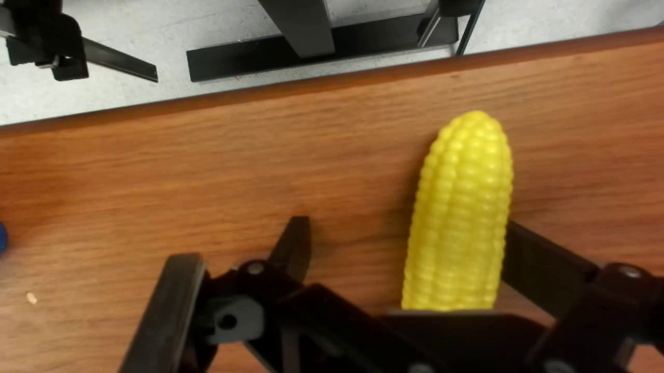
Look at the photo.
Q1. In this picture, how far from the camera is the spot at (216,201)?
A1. 165 millimeters

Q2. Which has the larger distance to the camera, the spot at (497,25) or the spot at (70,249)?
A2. the spot at (497,25)

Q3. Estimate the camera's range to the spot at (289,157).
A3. 158 millimeters

